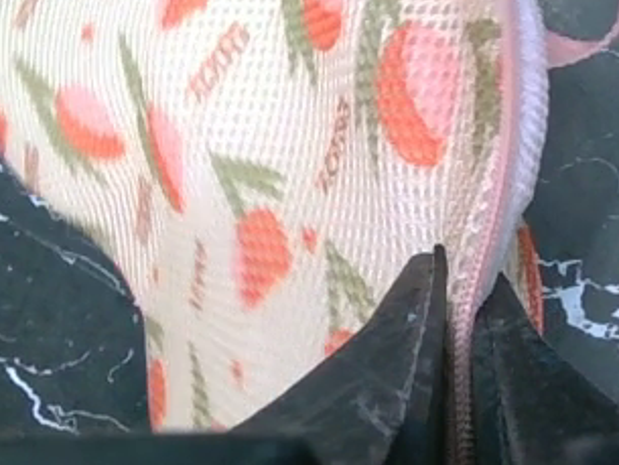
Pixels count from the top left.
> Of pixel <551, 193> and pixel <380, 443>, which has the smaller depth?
Pixel <380, 443>.
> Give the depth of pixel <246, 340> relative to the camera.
Approx. 7.6 inches.
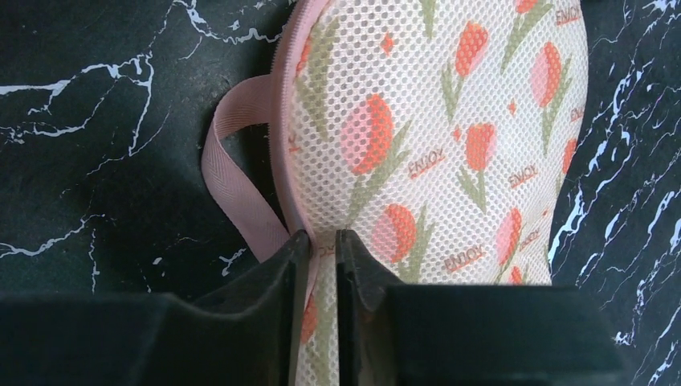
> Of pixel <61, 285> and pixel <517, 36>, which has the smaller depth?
Pixel <61, 285>.
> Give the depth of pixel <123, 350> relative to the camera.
Approx. 1.2 inches.
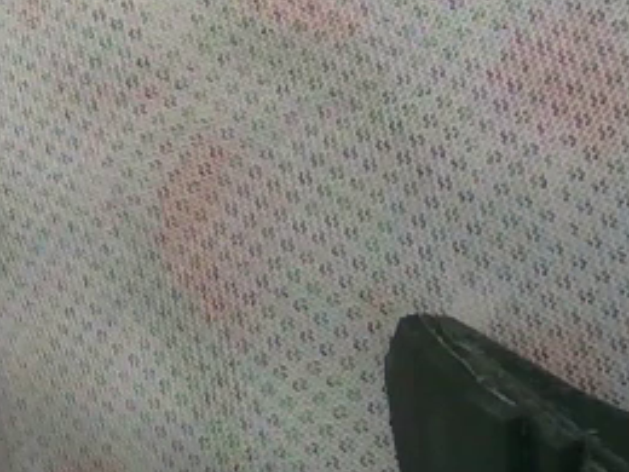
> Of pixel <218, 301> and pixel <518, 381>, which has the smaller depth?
Pixel <518, 381>.
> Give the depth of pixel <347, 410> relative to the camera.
Approx. 6.4 inches.
